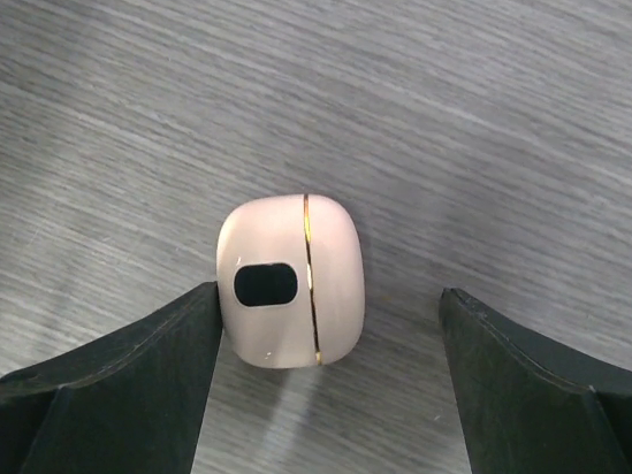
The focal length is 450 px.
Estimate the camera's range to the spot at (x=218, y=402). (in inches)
6.2 in
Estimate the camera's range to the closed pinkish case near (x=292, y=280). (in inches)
5.3 in
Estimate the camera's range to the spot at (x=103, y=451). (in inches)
3.0 in
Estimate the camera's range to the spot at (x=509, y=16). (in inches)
6.0 in
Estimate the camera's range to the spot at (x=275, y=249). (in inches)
5.4 in
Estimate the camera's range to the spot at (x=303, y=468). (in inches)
6.0 in
